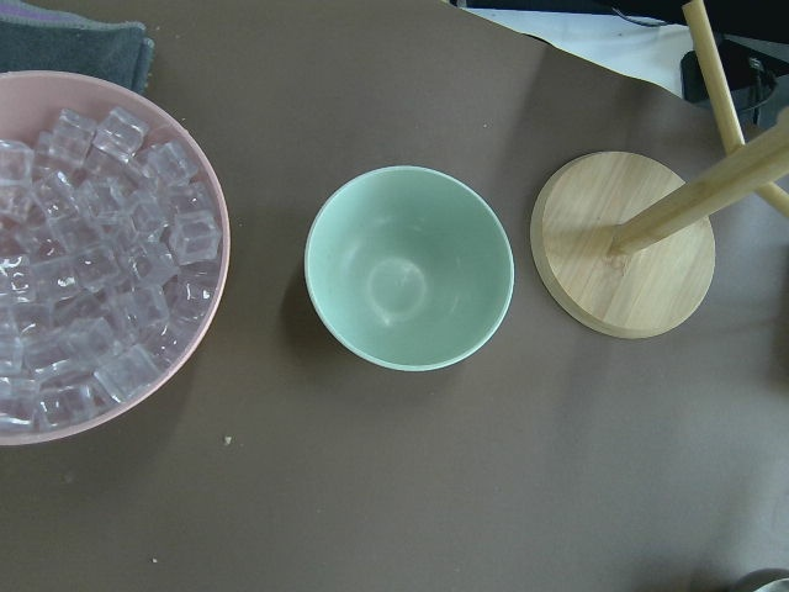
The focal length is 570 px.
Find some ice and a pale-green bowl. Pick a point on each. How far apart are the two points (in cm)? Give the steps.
Ice: at (195, 237), depth: about 32.2 cm
Pale-green bowl: at (409, 271), depth: about 40.8 cm
Gap in the image plane: about 12.4 cm
Depth gap = 40.8 - 32.2 = 8.6 cm
Total distance = sqrt(gap in the image plane^2 + depth gap^2) = sqrt(12.4^2 + 8.6^2) = 15.1 cm
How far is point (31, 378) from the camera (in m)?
0.30
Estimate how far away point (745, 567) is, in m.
0.41
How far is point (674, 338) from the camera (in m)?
0.44
